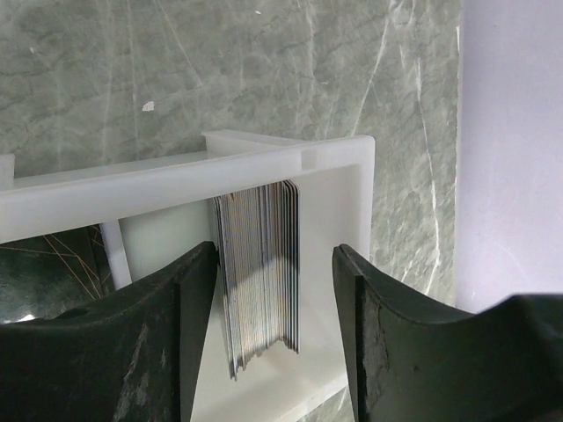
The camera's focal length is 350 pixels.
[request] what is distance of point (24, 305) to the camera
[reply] It's about 14 centimetres away.
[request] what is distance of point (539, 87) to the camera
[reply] It's about 31 centimetres away.
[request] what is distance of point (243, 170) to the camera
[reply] It's about 10 centimetres away.
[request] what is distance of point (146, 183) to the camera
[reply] It's about 9 centimetres away.
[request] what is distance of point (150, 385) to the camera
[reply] It's about 8 centimetres away.
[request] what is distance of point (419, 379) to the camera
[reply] It's about 6 centimetres away.
